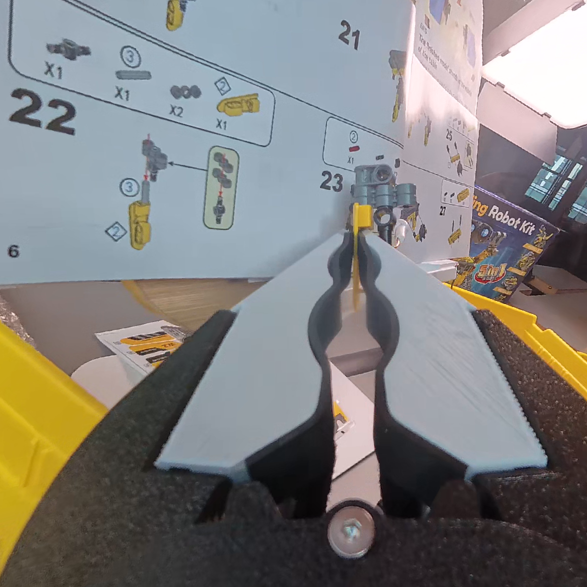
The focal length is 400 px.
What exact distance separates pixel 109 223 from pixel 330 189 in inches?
3.29

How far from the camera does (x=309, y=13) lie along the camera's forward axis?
0.14 metres

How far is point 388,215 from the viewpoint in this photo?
0.15 metres

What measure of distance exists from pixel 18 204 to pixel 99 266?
0.02m

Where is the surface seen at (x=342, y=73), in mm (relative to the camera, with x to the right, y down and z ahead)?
(20, -87, 155)

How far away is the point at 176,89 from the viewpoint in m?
0.12

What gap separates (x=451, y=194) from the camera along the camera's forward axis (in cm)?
31.0

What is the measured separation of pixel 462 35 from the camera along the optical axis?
0.954 ft

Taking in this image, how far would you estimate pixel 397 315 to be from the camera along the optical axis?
9.3 cm

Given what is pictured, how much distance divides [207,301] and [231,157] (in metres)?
0.05

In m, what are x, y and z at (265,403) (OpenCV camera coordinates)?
(-0.004, 0.020, 0.077)

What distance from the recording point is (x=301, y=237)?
161mm

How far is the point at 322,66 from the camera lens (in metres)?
0.15

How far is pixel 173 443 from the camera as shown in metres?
0.07

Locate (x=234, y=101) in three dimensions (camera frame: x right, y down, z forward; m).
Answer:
(-0.017, -0.061, 0.130)
